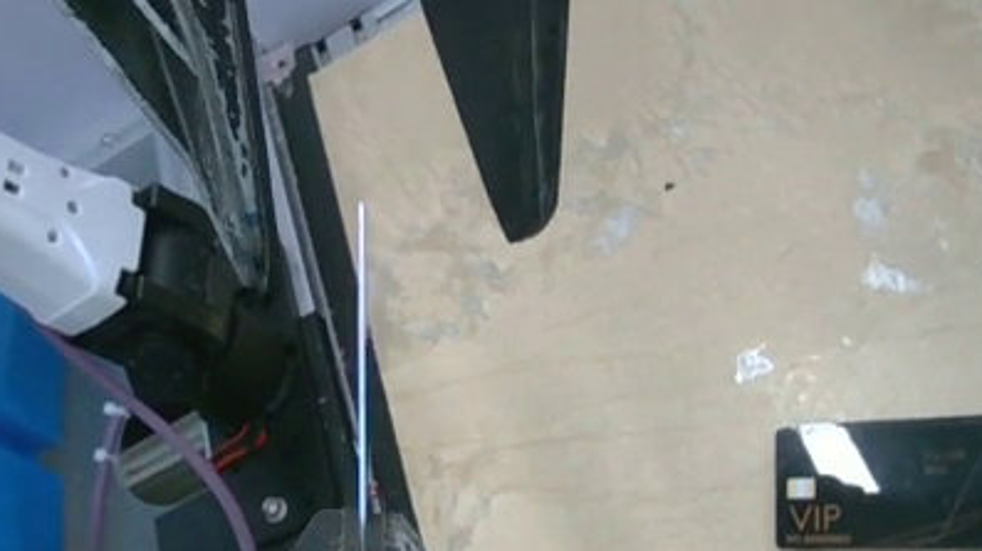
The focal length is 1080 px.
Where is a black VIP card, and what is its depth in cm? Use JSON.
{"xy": [911, 483], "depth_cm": 42.8}
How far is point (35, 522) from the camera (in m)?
0.631
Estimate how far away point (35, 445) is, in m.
0.664
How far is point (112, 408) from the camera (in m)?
0.674
